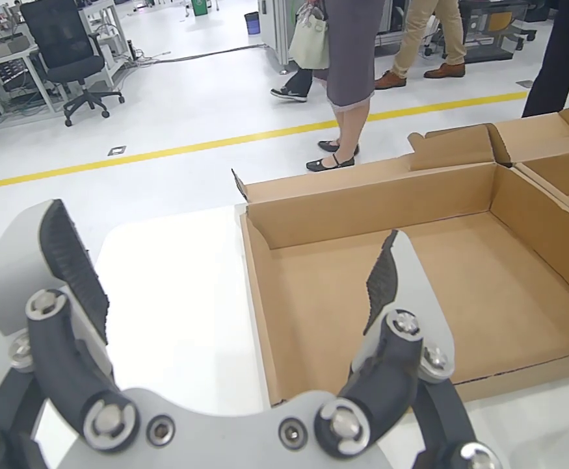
Input: Looking at this photo, what's the depth of point (548,17) (m)? Round it. Answer in a sentence.
Output: Point (548,17) has a depth from the camera of 3.5 metres.
Input: If I'm looking through this camera, how far away is point (196,104) (m)? Round it. Answer in a sentence.
Output: Along the camera's viewing axis, point (196,104) is 2.6 metres out.
Input: Taking depth into account, what's the distance between point (204,284) and point (196,104) (m)? Round it. Answer in a sentence.
Output: Point (204,284) and point (196,104) sit about 2.6 metres from each other.
Input: So how far away from us is point (3,59) in this picture (m)? Round it. Answer in a sentence.
Output: The range from the camera to point (3,59) is 2.3 metres.
Input: Report the depth value at point (204,284). Answer in m. Round it. Answer in a sentence.
Output: The depth of point (204,284) is 0.4 metres.
